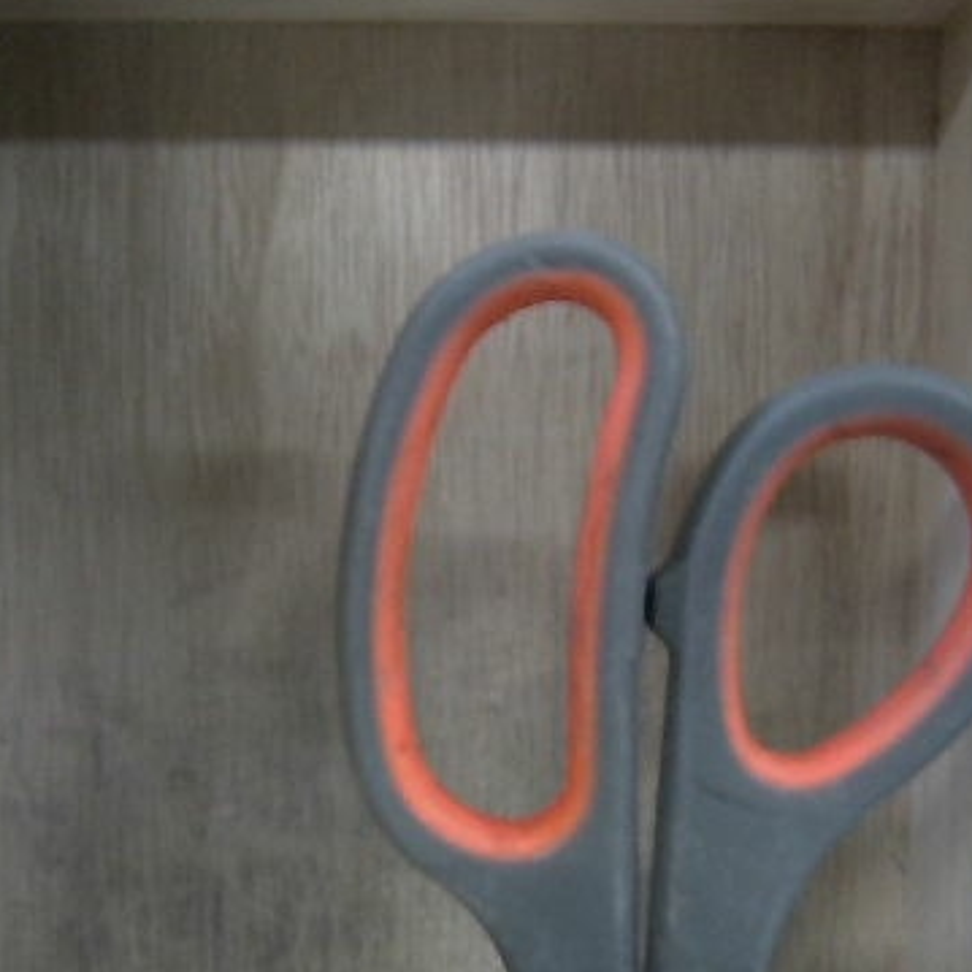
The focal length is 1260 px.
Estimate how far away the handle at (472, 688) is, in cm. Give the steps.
Actual size ≈ 3.3 cm
Opposite edges: (344, 680), (633, 700)
Size in pixels = sqrt((633 - 344)^2 + (700 - 680)^2) = 290 px
Distance = focal length * actual size / size in pixels = 1260 * 3.3 / 290 = 14.3 cm
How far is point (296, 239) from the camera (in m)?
0.19
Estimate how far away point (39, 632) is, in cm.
19.7
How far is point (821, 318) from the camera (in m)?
0.19
